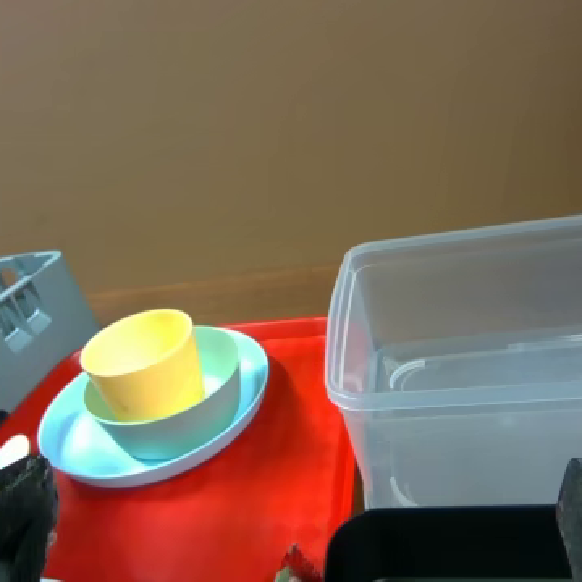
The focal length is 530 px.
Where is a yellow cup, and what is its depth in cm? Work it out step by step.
Pixel: (141, 364)
Endpoints: (94, 384), (196, 350)
Apparent span = sqrt((196 - 94)^2 + (384 - 350)^2) = 108 px
True span: about 6.6 cm
Distance from the camera = focal length * true span / apparent span = 530 * 6.6 / 108 = 32.4 cm
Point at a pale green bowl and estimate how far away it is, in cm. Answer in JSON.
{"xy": [159, 438], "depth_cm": 34.7}
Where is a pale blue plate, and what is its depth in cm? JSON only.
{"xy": [80, 450], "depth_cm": 39.1}
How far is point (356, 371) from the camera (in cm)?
31.0
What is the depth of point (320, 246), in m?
0.633
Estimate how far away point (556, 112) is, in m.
0.533
